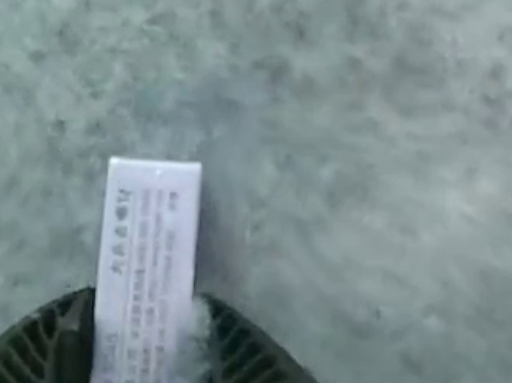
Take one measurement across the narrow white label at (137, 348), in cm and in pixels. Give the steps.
Physical span ≈ 1.7 cm
Edge pixels: (95, 345), (187, 353)
Span in the image = √((187 − 95)² + (353 − 345)²) = 92 px
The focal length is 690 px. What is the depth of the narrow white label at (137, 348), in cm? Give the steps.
Depth = focal length × physical span ÷ span in the image = 690 × 1.7 ÷ 92 = 12.8 cm
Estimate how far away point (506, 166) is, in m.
0.130
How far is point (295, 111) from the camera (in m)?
0.139
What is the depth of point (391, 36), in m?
0.137
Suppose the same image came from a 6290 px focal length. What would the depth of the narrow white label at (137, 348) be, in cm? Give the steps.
Depth = focal length × physical span ÷ span in the image = 6290 × 1.7 ÷ 92 = 116.2 cm
